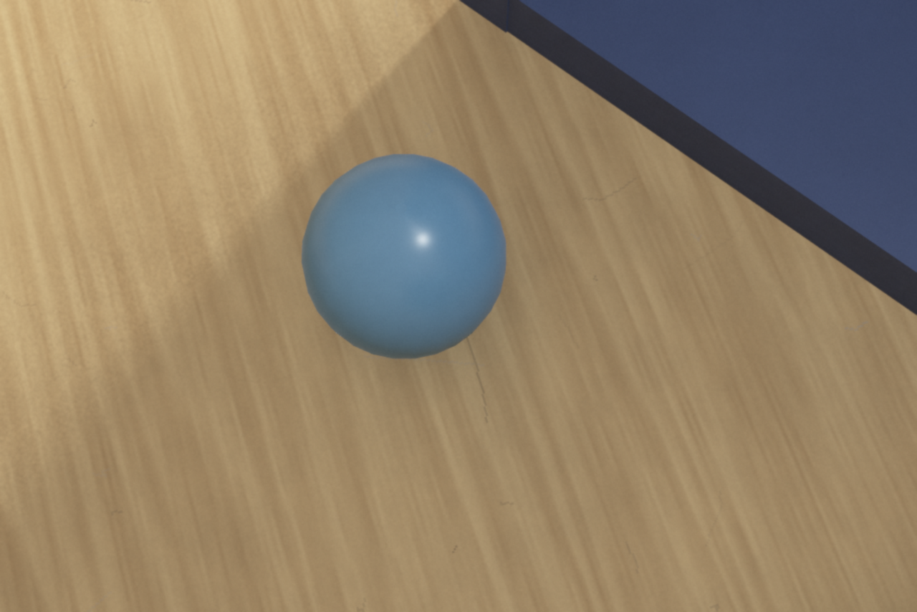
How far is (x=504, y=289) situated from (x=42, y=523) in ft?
0.364

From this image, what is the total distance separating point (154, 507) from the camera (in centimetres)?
30.6

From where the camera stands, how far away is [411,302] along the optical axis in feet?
0.943

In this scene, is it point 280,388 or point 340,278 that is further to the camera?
point 280,388

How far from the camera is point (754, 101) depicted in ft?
1.081

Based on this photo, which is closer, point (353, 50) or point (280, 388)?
point (280, 388)

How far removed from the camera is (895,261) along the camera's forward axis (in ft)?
1.033

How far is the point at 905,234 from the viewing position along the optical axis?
0.316 meters

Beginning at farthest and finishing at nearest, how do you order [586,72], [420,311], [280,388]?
1. [586,72]
2. [280,388]
3. [420,311]

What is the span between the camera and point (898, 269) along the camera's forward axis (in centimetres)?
31.6

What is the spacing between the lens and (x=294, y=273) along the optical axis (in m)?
0.328

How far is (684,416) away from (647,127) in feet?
0.236

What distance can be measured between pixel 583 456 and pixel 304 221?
0.274 feet

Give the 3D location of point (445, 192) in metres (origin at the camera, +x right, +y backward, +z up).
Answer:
(-0.003, -0.291, 0.023)

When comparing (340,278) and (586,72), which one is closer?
(340,278)

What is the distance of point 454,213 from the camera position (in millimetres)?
290

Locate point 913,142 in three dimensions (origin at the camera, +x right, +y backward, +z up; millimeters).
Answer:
(101, -325, 36)

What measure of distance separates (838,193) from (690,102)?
39 millimetres

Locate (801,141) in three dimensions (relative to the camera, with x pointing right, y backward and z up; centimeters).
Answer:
(7.6, -32.5, 3.7)

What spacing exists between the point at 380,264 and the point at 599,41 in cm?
8.7

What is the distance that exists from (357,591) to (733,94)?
0.138 meters

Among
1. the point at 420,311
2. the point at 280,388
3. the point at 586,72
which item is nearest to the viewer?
the point at 420,311

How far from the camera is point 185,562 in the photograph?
302mm
